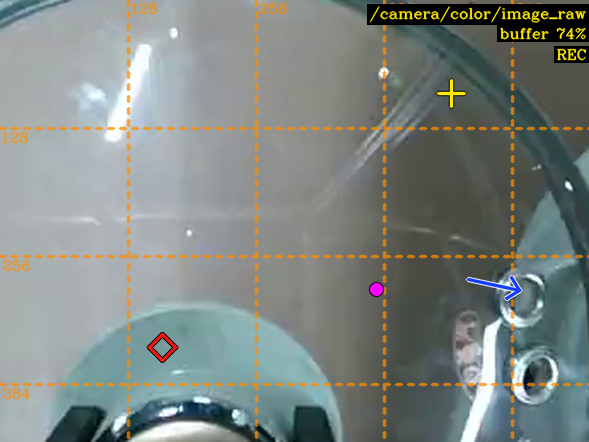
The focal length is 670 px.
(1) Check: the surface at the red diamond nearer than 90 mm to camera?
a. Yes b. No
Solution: b
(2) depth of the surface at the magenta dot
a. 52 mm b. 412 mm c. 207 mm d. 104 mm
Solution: b
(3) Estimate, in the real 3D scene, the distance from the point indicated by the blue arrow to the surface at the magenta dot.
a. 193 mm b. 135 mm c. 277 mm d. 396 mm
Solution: a
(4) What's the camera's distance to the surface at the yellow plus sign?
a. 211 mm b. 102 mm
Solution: a
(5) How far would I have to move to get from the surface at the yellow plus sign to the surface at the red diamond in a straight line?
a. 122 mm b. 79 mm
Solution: a
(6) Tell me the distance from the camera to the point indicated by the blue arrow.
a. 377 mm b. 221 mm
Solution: b
